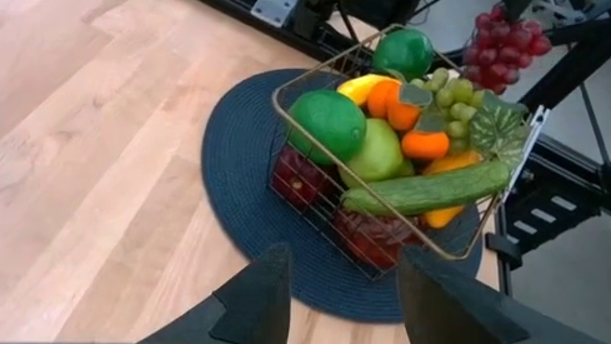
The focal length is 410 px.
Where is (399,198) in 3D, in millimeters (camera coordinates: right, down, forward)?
(84, 24, 361)

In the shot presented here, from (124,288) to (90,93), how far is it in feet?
0.74

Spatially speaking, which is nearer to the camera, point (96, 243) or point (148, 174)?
point (96, 243)

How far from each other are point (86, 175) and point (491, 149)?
38.7 centimetres

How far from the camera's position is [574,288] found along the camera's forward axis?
5.997 feet

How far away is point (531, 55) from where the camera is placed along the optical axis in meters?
0.43

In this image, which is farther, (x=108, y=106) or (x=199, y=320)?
(x=108, y=106)

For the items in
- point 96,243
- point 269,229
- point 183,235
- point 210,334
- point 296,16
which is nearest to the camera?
point 210,334

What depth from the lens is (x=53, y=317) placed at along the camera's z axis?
303 mm

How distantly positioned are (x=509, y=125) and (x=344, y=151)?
15.6 cm

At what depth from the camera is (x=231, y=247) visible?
1.295 feet

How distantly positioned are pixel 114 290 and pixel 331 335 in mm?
198

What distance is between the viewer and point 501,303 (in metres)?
0.07

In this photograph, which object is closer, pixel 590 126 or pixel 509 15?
pixel 509 15

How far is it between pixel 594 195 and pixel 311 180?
1.833 ft

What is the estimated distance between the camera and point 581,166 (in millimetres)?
723

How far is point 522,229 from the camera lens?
75.8 cm

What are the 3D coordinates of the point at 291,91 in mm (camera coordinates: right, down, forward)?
(-19, -109, 562)

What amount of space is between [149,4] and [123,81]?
0.527 feet

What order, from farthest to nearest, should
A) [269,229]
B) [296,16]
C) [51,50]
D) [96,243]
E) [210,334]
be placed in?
[296,16] > [51,50] > [269,229] > [96,243] > [210,334]

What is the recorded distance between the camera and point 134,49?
50.5cm

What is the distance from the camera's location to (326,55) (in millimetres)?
629

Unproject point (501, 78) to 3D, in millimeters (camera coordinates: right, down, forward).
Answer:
(214, -102, 445)
